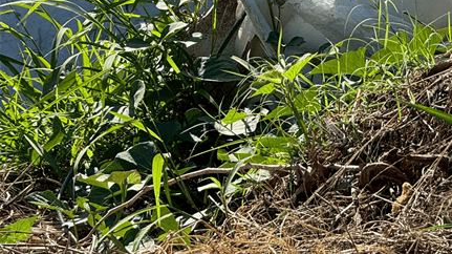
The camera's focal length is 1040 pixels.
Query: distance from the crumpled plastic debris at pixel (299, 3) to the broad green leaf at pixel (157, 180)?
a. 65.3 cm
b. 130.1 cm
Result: a
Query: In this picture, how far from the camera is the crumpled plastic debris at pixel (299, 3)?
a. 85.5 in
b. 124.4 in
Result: a
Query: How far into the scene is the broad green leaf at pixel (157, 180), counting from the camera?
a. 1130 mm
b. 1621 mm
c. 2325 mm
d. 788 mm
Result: b
